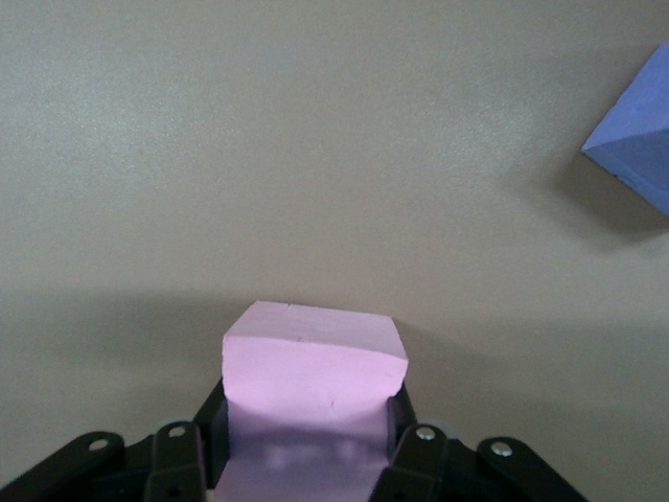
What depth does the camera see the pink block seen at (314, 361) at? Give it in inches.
about 5.1 inches
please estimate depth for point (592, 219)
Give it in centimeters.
about 18.2 centimeters
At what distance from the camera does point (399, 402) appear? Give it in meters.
about 0.136 meters
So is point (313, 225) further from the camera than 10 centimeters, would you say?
yes
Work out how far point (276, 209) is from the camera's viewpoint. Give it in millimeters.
about 187 millimeters
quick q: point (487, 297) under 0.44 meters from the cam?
yes
